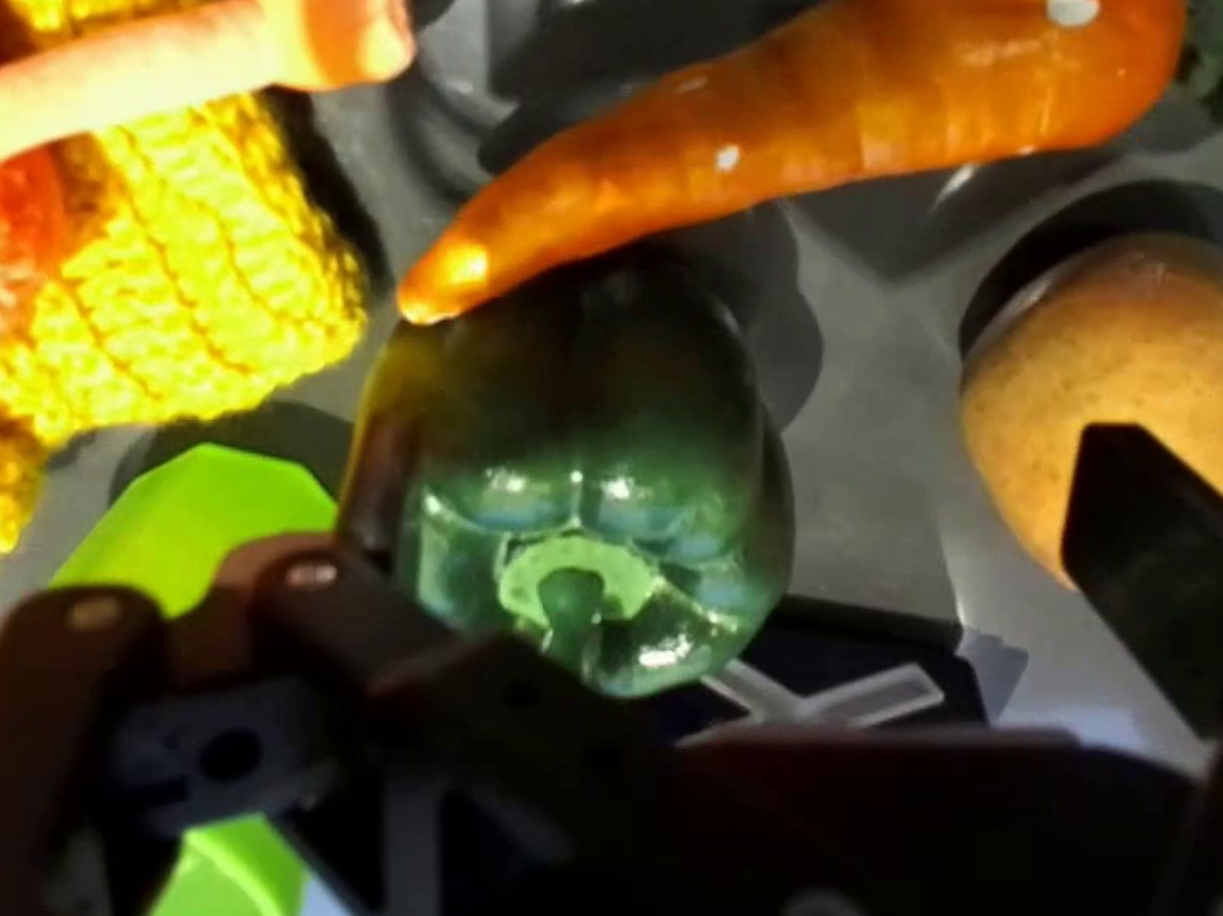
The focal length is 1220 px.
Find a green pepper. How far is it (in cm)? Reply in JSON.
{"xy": [566, 488], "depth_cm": 19.8}
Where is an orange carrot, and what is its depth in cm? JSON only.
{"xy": [994, 52], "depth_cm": 19.4}
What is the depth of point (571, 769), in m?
0.08
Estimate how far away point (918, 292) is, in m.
0.27
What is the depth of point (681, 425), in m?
0.20
